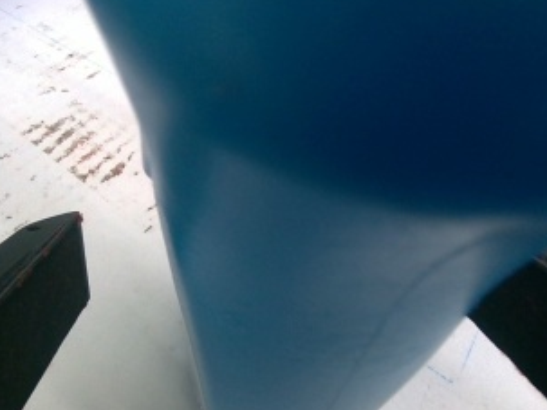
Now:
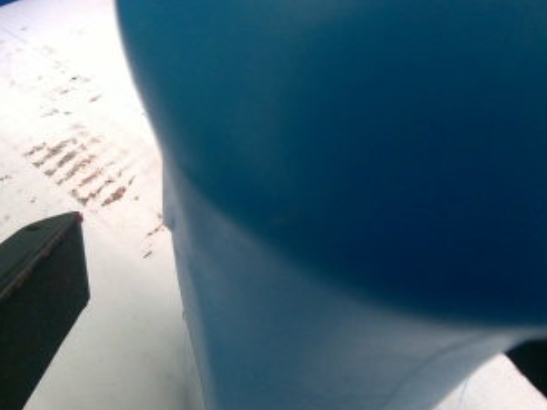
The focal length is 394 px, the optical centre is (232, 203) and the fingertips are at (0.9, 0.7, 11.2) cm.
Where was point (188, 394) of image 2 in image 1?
[190, 364]
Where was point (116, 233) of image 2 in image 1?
[116, 209]
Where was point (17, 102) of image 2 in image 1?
[13, 80]
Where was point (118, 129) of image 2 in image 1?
[116, 105]
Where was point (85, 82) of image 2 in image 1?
[82, 58]
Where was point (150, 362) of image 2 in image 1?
[152, 333]
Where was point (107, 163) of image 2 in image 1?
[106, 139]
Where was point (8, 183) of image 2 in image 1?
[7, 161]
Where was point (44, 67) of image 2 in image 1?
[40, 45]
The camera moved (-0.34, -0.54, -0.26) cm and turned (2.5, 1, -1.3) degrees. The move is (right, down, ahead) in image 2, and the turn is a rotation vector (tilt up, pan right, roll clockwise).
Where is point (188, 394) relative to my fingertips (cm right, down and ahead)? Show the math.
Same point in image 1: (190, 364)
Lens distortion: small
Without the rotation = (190, 364) rotated by (-2.5, -1, 1.3) degrees = (178, 384)
Disparity in x = 178 - 188 = -10 px
Pixels from centre = 178 - 232 = -54 px
Depth = (focal length * move right - pixels from centre * move ahead) / disparity = (394 * (-0.34) - (-54) * (-0.26)) / (-10) = (-133.96 - 14.04) / (-10) = -148 / (-10) = 14.8 cm
Right of the camera = (x - centre x) * depth / focal length = (188 - 232) * 14.8 / 394 = -1.7 cm
Down from the camera = (y - centre y) * depth / focal length = (394 - 203) * 14.8 / 394 = 7.2 cm
From the fingertips = (right, down, depth) - fingertips = (-1.7, 7.2, 14.8) - (0.9, 0.7, 11.2) = (-2.6, 6.5, 3.6) cm
Between the fingers? no
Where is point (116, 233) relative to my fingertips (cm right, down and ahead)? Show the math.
Same point in image 1: (116, 209)
Lens distortion: small
Without the rotation = (116, 209) rotated by (-2.5, -1, 1.3) degrees = (108, 224)
Disparity in y = 224 - 233 = -9 px, too small to triangulate
Estimated depth ~ 20.6 cm
Right of the camera = (x - centre x) * depth / focal length = (116 - 232) * 20.6 / 394 = -6.1 cm
Down from the camera = (y - centre y) * depth / focal length = (233 - 203) * 20.6 / 394 = 1.6 cm
From the fingertips = (right, down, depth) - fingertips = (-6.1, 1.6, 20.6) - (0.9, 0.7, 11.2) = (-7.0, 0.9, 9.4) cm
Between the fingers? no
